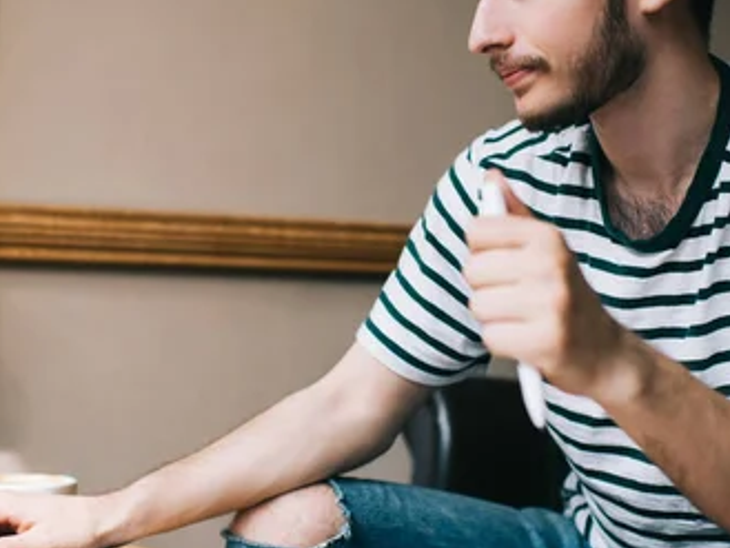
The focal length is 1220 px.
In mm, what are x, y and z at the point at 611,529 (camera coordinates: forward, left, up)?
(1242, -250, -259)

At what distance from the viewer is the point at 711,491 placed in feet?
2.92

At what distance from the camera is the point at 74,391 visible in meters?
1.77

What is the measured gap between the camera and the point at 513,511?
1.35 meters

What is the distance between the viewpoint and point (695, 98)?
1.26 metres

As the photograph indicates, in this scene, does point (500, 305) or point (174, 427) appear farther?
point (174, 427)

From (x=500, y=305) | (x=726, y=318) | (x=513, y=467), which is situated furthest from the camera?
(x=513, y=467)

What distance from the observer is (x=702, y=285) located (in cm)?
115

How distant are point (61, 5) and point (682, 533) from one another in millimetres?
1138

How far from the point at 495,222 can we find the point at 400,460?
49.3 inches

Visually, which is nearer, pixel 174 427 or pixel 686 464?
pixel 686 464

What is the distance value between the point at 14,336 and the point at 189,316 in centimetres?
25

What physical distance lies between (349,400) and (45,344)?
0.62 m

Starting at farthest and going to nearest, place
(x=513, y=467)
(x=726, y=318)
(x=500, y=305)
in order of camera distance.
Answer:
(x=513, y=467)
(x=726, y=318)
(x=500, y=305)

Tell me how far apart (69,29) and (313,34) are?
379 mm

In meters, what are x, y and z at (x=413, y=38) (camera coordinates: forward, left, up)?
(2.00, -0.08, 0.39)

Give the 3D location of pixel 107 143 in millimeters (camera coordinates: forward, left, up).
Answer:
(1786, 373, 191)

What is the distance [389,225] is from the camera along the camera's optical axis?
1.95m

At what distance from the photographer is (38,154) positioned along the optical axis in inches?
68.9

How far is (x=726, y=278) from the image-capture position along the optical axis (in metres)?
1.15

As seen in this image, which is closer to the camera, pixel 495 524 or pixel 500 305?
pixel 500 305

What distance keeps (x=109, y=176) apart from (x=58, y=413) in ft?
1.14

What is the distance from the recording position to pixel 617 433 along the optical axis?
3.90ft
